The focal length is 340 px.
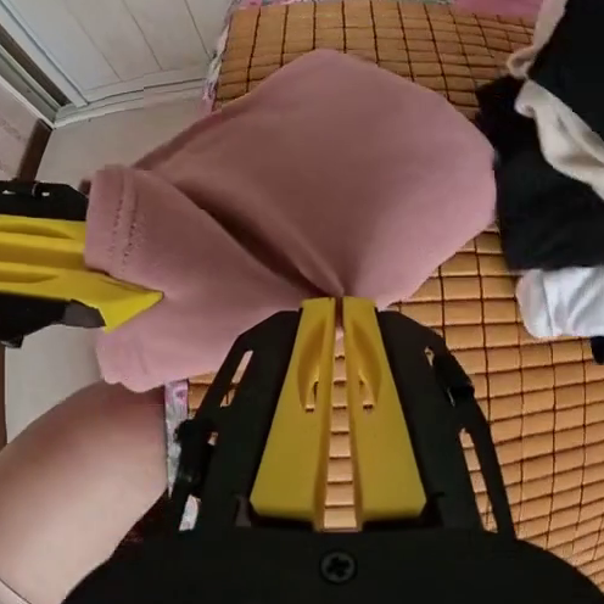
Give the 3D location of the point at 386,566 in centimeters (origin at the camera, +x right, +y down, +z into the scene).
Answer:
(1.2, 4.2, 4.3)

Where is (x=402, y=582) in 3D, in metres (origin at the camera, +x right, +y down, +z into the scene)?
(0.014, 0.043, 0.041)

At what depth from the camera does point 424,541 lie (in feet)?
0.150

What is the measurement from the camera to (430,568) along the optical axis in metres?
0.042

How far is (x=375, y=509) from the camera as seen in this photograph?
58 millimetres

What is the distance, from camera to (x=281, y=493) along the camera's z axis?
0.204ft

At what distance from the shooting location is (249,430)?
74mm

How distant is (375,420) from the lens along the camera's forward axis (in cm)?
7.5

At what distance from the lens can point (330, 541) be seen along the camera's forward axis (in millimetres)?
48

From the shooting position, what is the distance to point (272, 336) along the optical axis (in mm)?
101

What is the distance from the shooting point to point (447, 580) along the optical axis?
3.9 centimetres

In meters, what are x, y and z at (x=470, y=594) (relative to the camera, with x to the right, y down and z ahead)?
(0.024, 0.045, 0.037)
